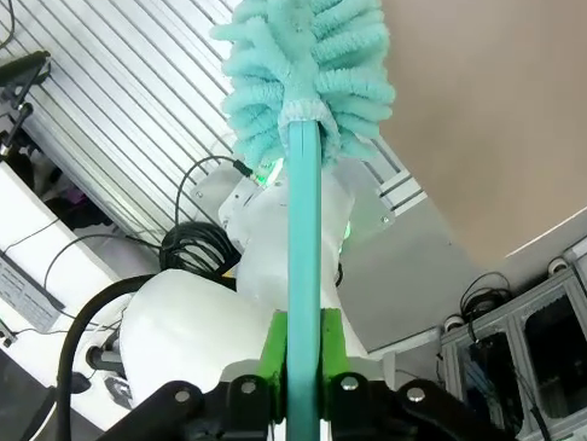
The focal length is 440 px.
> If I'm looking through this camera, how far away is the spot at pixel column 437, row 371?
69.2 inches, roughly.
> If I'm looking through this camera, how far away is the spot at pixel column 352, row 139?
5.8 inches, roughly.
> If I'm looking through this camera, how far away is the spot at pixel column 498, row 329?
59.6 inches, roughly.
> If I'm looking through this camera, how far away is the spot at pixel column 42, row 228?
26.1 inches, roughly.
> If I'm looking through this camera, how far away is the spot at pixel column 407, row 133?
17.5 inches, roughly.
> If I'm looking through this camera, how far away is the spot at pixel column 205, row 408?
4.0 inches, roughly.
